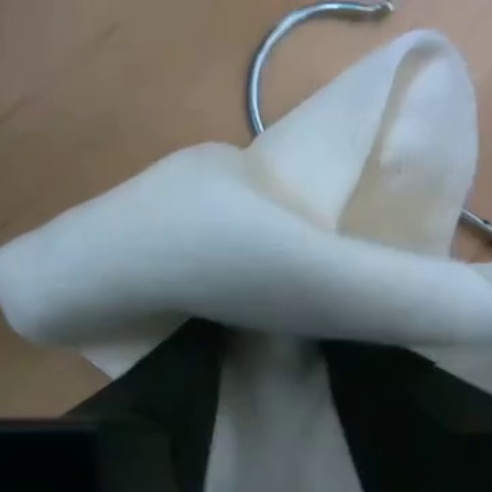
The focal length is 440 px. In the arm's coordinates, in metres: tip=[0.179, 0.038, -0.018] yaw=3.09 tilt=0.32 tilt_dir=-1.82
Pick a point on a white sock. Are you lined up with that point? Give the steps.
White sock: pixel (268, 376)
Where the gripper would land: (273, 326)
Offset right in the image ≈ -0.002 m
Offset up in the image ≈ -0.011 m
Image right, in the arm's axes = (cos(yaw), sin(yaw)) = (cos(3.09), sin(3.09)) = (-0.999, 0.052)
Image up, in the arm's axes = (-sin(yaw), cos(yaw)) = (-0.052, -0.999)
Move = offset right × image right + offset up × image up = -0.002 × (-0.999, 0.052) + (-0.011) × (-0.052, -0.999) = (0.003, 0.011) m
New position = tip + move = (0.179, 0.038) + (0.003, 0.011) = (0.182, 0.049) m
Distance to move = √(0.003² + 0.011²) = 0.011 m
Lined up (within 0.02 m)? 0.011 < 0.02, so yes
